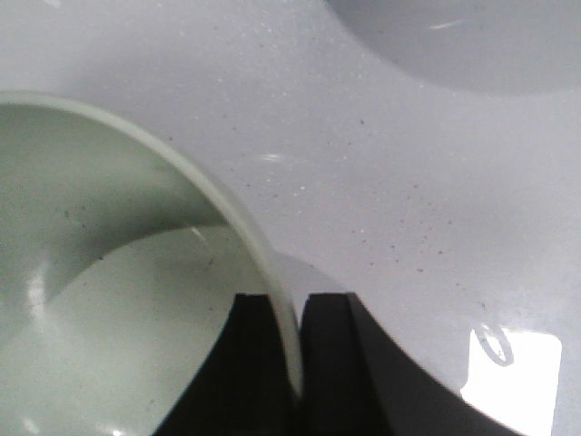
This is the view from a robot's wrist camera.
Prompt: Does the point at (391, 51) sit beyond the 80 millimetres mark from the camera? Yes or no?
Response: yes

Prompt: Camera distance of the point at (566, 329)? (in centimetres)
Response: That's 16.4 centimetres.

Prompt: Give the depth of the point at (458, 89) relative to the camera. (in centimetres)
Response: 16.9 centimetres from the camera.

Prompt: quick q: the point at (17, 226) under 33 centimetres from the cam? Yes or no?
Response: yes

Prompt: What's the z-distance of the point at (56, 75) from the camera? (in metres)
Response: The depth is 0.213 metres.

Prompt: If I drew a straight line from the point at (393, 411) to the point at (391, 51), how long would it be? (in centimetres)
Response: Roughly 14.1 centimetres in a straight line.

